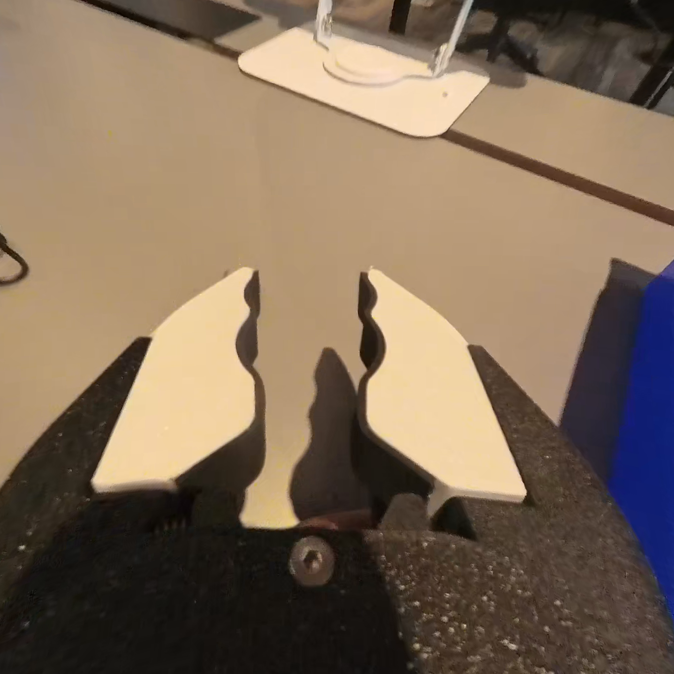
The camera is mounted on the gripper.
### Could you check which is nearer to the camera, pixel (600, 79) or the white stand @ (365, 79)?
The white stand @ (365, 79).

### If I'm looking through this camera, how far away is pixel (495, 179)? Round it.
29cm.

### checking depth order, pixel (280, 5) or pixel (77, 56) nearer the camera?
Pixel (77, 56).

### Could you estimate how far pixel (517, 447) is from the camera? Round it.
7cm.

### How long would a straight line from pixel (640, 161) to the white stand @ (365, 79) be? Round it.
25cm.

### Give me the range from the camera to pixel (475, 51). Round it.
205cm.

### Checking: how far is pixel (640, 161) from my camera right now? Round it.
32cm.

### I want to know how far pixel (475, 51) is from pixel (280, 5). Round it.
218cm.

